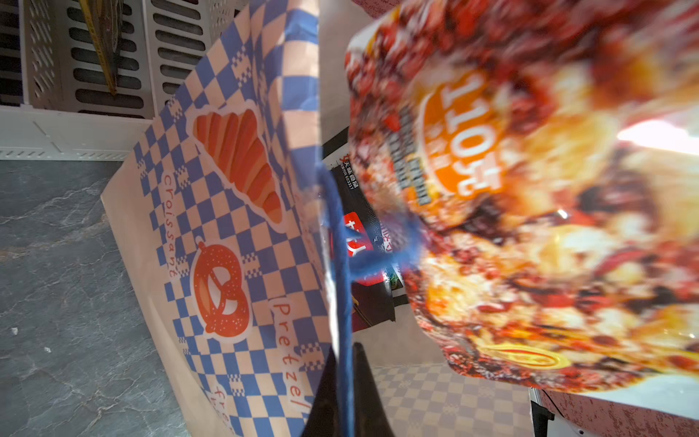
(1) Is the spot at pixel (235, 263) less than 17 cm out from the lens? Format: JSON
Solution: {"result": true}
(2) Work out how far the spot at pixel (315, 341) is from the camera's viewpoint. I need it in centimetres. Format: JSON
Solution: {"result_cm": 11.7}
(3) Find the distance between the spot at pixel (249, 212) and the camera. I need it in centimetres. Format: JSON
Solution: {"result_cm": 12.6}
(4) Which is closer to where the photo was taken from, the spot at pixel (154, 349) or the spot at pixel (332, 358)? Format: JSON
Solution: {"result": "spot at pixel (332, 358)"}
